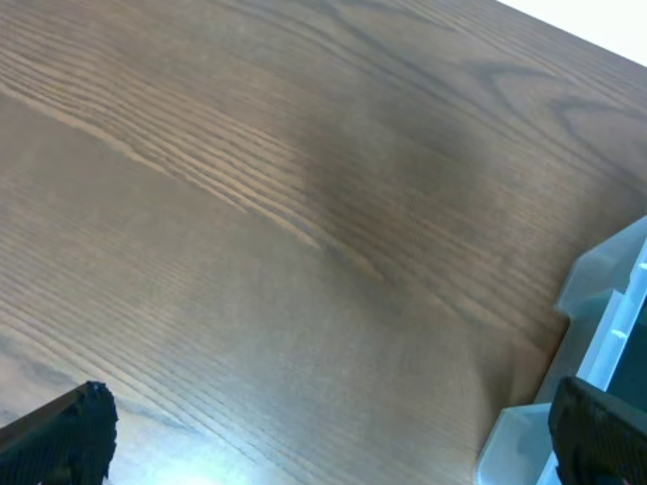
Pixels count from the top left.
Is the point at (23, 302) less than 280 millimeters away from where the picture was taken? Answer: nope
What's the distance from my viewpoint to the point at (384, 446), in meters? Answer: 0.373 meters
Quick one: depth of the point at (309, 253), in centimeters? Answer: 41.3 centimeters
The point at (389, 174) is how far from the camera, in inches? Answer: 17.4 inches
